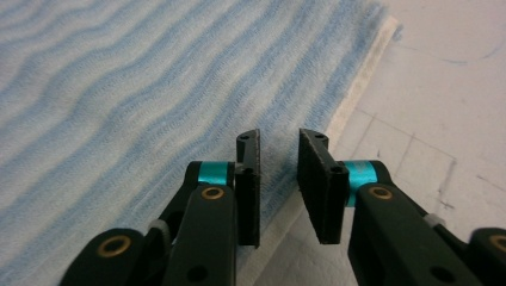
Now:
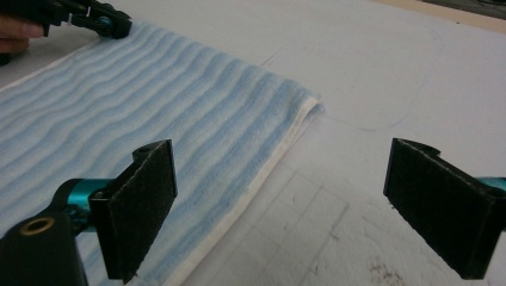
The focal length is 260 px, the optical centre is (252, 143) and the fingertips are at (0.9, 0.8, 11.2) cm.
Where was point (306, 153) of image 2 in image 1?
[382, 92]
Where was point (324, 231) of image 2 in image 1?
[430, 197]
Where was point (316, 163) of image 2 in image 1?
[401, 105]
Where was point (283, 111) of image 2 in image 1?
[350, 34]
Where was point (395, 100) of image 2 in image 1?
[483, 24]
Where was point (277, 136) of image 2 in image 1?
[348, 69]
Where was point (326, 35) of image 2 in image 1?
out of view
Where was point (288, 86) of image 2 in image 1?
[352, 0]
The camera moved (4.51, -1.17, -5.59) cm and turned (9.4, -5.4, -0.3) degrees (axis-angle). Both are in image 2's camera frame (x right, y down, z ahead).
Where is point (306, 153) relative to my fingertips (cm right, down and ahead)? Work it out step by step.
Same point in image 1: (382, 92)
Lens distortion: small
Without the rotation = (382, 92) rotated by (-9.4, 5.4, 0.3) degrees = (412, 135)
Disparity in x = 412 - 306 = 106 px
Pixels from centre = 412 - 252 = 160 px
Depth = (focal length · move right - pixels from centre · move ahead) / disparity = (260 · 4.51 - 160 · (-5.59)) / 106 = (1172.6 - (-894.4)) / 106 = 2067 / 106 = 19.5 cm
Right of the camera = (x - centre x) · depth / focal length = (306 - 252) · 19.5 / 260 = 4.0 cm
Down from the camera = (y - centre y) · depth / focal length = (153 - 143) · 19.5 / 260 = 0.8 cm
Offset = (right, down, depth) - fingertips = (4.0, 0.8, 19.5) - (0.9, 0.8, 11.2) = (3.1, 0.0, 8.3) cm
Between the fingers? no
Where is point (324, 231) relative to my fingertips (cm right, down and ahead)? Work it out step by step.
Same point in image 1: (430, 197)
Lens distortion: small
Without the rotation = (430, 197) rotated by (-9.4, 5.4, 0.3) degrees = (479, 251)
Disparity in x = 479 - 324 = 155 px
Pixels from centre = 479 - 252 = 227 px
Depth = (focal length · move right - pixels from centre · move ahead) / disparity = (260 · 4.51 - 227 · (-5.59)) / 155 = (1172.6 - (-1268.93)) / 155 = 2441.53 / 155 = 15.8 cm
Right of the camera = (x - centre x) · depth / focal length = (324 - 252) · 15.8 / 260 = 4.4 cm
Down from the camera = (y - centre y) · depth / focal length = (231 - 143) · 15.8 / 260 = 5.3 cm
Offset = (right, down, depth) - fingertips = (4.4, 5.3, 15.8) - (0.9, 0.8, 11.2) = (3.5, 4.5, 4.6) cm
Between the fingers? no
